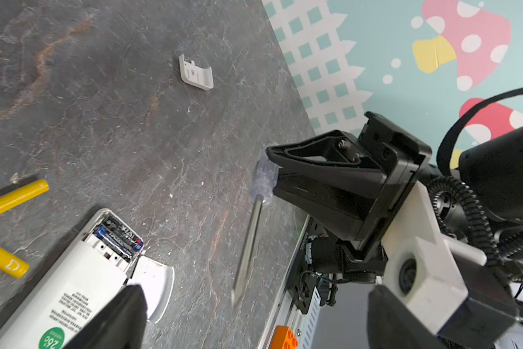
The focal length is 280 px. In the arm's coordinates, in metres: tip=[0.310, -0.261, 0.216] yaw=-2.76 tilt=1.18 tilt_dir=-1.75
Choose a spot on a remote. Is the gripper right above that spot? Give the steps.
Remote: pixel (44, 303)
Spot straight below the gripper: (39, 295)
Offset right in the picture ≈ 0.004 m
Offset up in the picture ≈ -0.005 m
Picture right, in the arm's axes = (cos(yaw), sin(yaw)) = (cos(-2.76), sin(-2.76)) = (-0.928, -0.372)
Picture up, in the arm's axes = (-sin(yaw), cos(yaw)) = (0.372, -0.928)
Move = offset right * picture right + offset up * picture up = 0.004 * (-0.928, -0.372) + (-0.005) * (0.372, -0.928) = (-0.006, 0.003) m
Goal = tip + move = (0.310, -0.261) + (-0.006, 0.003) = (0.304, -0.258) m
Distance to move = sqrt((-0.006)^2 + 0.003^2) = 0.007 m
Lined up (within 0.02 m)? 0.007 < 0.02, so yes
